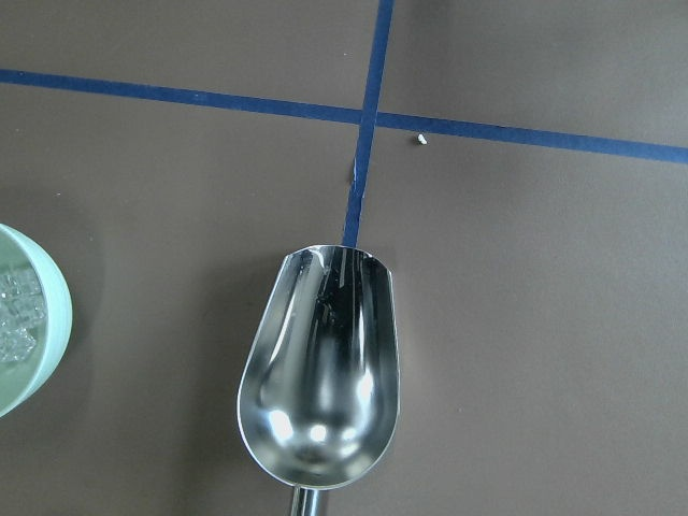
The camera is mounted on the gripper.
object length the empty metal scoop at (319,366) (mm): 149
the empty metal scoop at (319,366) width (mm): 95
